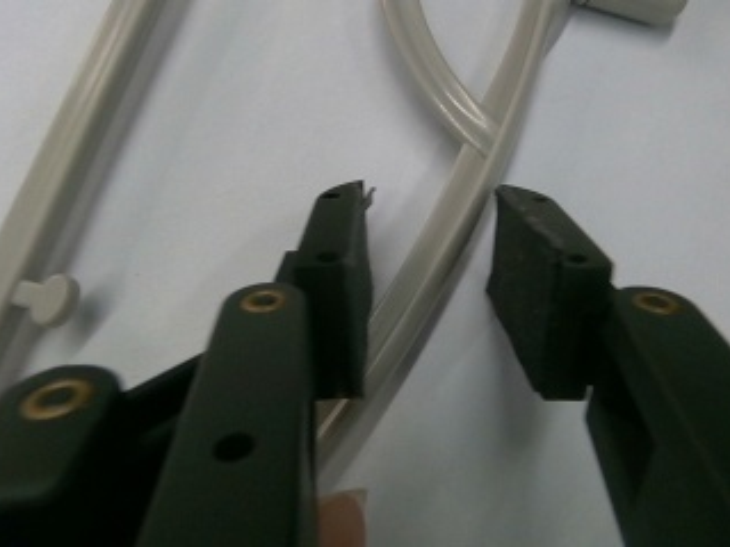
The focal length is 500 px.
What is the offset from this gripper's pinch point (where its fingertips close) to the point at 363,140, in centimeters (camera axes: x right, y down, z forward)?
(-1.3, -2.7, 1.0)

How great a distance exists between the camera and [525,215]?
0.084 meters

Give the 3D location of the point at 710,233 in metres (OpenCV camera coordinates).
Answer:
(0.082, -0.009, 0.111)

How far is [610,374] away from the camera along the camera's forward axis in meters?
0.069

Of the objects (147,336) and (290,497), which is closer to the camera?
(290,497)

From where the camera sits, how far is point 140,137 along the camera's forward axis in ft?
0.383

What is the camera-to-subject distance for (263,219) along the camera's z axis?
111 mm

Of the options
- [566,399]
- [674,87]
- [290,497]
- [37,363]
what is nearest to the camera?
[290,497]

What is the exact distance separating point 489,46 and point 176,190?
85mm

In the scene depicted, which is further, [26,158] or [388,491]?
[26,158]

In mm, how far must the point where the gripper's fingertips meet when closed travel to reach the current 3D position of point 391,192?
17

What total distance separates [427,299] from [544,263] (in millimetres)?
31

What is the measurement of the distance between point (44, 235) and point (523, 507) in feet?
0.359

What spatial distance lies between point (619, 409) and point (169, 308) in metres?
0.085

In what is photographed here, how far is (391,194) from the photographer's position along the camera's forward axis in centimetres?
11.3

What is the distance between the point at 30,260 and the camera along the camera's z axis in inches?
4.02

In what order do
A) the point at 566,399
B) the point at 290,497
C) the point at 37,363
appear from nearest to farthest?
the point at 290,497 → the point at 566,399 → the point at 37,363

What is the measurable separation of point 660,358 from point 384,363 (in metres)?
0.053

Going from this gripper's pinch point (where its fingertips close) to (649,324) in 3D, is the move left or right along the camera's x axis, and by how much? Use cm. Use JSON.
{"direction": "right", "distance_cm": 2.6}

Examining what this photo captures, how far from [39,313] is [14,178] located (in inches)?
1.43

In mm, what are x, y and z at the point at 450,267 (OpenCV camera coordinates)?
(18, -1, 104)

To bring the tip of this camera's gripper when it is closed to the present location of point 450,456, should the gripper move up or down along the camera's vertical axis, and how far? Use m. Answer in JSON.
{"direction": "down", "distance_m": 0.041}

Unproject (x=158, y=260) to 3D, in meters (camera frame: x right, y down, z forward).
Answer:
(-0.043, -0.003, 0.108)

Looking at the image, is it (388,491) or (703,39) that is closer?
(388,491)

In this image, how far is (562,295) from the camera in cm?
7.2

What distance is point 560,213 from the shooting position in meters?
0.085

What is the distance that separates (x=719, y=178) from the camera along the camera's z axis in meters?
0.115
